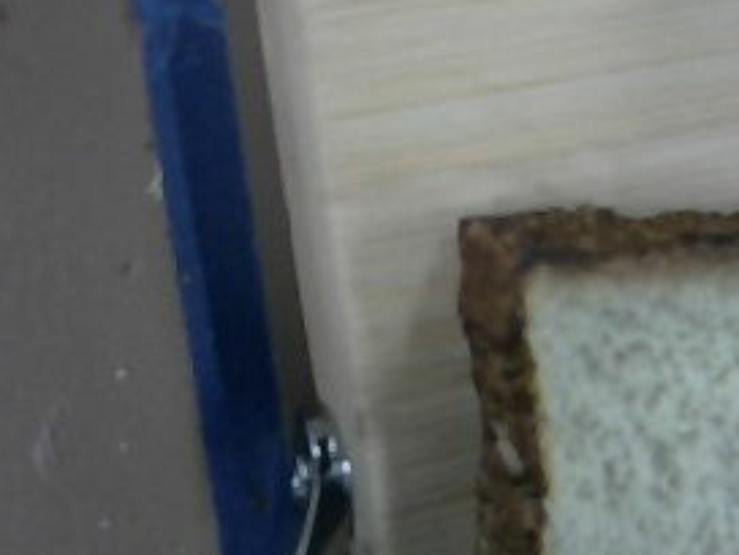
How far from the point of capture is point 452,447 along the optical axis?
153 mm

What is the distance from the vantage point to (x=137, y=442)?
0.504 feet

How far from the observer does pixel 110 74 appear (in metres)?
0.144

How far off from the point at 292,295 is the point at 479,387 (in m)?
0.025

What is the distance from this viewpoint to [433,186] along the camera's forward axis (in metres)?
0.144

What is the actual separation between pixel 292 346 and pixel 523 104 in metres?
0.041

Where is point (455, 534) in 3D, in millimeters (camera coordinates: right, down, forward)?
(11, 31, 155)

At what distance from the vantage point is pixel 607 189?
0.491 feet

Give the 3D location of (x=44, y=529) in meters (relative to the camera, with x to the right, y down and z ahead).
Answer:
(-0.038, 0.030, 0.153)

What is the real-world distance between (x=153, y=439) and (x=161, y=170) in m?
0.033

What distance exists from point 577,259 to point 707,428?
0.026m

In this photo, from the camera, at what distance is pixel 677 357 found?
0.147m

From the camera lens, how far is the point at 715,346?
0.486ft

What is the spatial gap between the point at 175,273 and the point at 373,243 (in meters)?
0.024

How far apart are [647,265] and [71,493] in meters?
0.073

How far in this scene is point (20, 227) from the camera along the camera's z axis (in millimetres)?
145

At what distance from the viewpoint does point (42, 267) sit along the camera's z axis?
14.6cm

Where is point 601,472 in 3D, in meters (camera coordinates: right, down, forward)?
(0.027, 0.023, 0.146)
